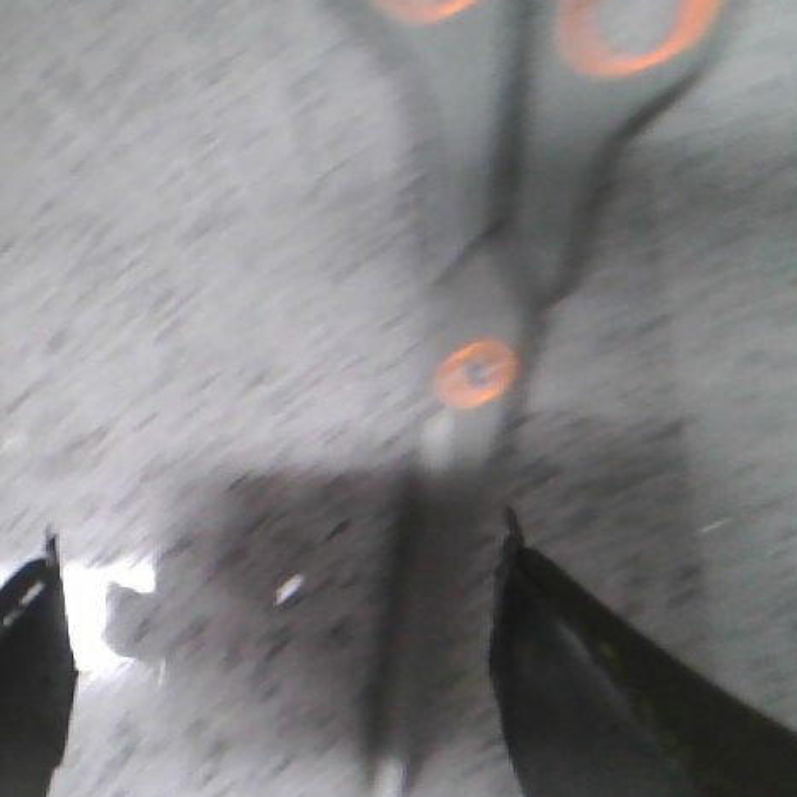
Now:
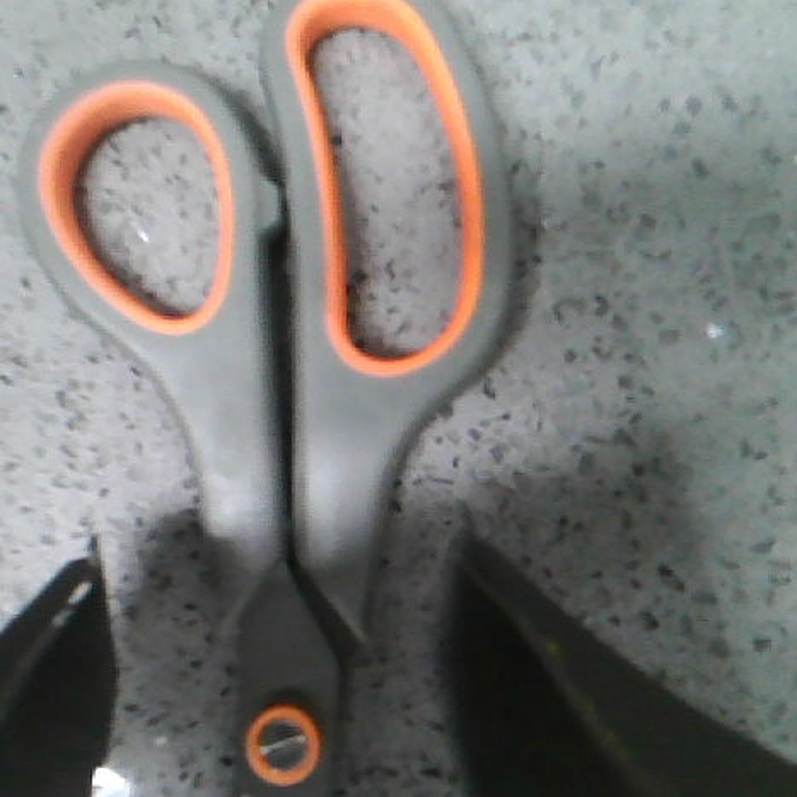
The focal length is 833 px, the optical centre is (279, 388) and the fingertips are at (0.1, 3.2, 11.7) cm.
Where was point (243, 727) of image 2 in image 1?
[438, 358]
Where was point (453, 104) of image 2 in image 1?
out of view
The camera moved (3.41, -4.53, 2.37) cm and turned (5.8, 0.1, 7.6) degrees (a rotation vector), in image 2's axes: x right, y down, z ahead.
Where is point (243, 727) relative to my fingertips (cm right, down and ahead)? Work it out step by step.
Same point in image 1: (438, 358)
Lens distortion: small
Corrected for the turn = (438, 358) rotated by (-5.8, -0.1, -7.6) degrees = (437, 421)
Disparity in y = 421 − 727 = -306 px
Pixels from centre = 421 − 388 = 33 px
Depth = (focal length × move down − pixels from centre × move ahead) / disparity = (833 × (-4.53) − 33 × 2.37) / (-306) = (-3773.49 − 78.21) / (-306) = -3851.7 / (-306) = 12.6 cm
Right of the camera = (x − centre x) × depth / focal length = (243 − 279) × 12.6 / 833 = -0.5 cm
Down from the camera = (y − centre y) × depth / focal length = (727 − 388) × 12.6 / 833 = 5.1 cm
From the fingertips = (right, down, depth) − fingertips = (-0.5, 5.1, 12.6) − (0.1, 3.2, 11.7) = (-0.6, 1.9, 0.9) cm
Would closing now pinch that exact spot? no
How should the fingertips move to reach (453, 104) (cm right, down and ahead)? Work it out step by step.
Same point in image 1: out of view, so can't triangulate
Estimated depth ≈ 13.7 cm
Right of the camera = (x − centre x) × depth / focal length = (453 − 279) × 13.7 / 833 = 2.9 cm
Down from the camera = (y − centre y) × depth / focal length = (104 − 388) × 13.7 / 833 = -4.7 cm
From the fingertips = (right, down, depth) − fingertips = (2.9, -4.7, 13.7) − (0.1, 3.2, 11.7) = (2.8, -7.9, 2.0) cm
Would closing now pinch that exact spot? no
